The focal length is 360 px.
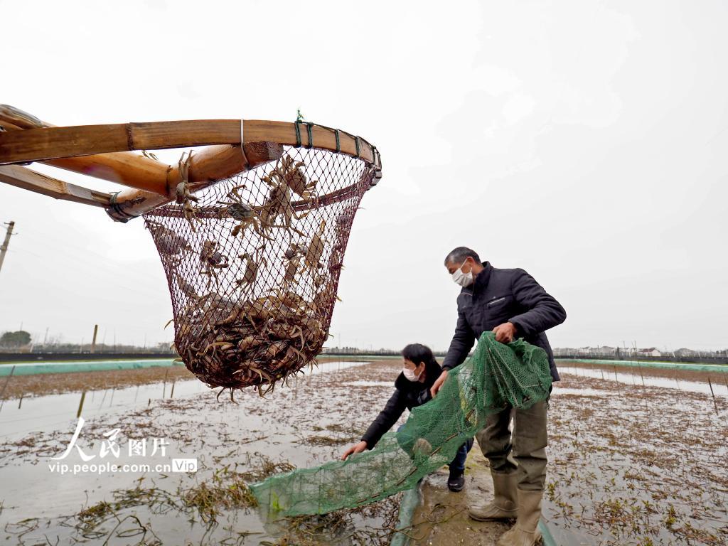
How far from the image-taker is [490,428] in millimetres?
2645

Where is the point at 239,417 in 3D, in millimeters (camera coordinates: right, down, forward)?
(-2699, 3130, 7715)

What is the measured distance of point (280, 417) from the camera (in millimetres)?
7777

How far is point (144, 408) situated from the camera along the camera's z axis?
8.65m

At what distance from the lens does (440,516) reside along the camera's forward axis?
9.10ft

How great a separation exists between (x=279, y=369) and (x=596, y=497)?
383 cm

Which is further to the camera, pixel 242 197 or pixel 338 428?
pixel 338 428

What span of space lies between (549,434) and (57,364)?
73.1 ft

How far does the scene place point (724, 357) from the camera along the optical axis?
44656 millimetres

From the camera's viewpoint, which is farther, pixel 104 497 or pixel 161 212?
pixel 104 497

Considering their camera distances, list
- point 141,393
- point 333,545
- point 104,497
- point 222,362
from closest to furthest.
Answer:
point 222,362, point 333,545, point 104,497, point 141,393

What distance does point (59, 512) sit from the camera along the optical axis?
3.15 meters

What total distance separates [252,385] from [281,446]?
436cm

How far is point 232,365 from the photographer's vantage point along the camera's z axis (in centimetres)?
148

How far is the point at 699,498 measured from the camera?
3.62 m

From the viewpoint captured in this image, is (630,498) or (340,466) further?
(630,498)

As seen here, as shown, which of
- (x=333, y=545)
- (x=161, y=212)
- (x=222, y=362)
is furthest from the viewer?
(x=333, y=545)

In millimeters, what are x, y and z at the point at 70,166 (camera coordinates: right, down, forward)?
(-1055, -382, 1283)

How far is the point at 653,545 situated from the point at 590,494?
103 cm

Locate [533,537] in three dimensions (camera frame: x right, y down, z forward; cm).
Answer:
(109, 170, 229)

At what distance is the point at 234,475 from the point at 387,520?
6.46 ft

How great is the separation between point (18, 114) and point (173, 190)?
0.49 meters

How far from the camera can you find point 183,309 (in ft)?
5.58
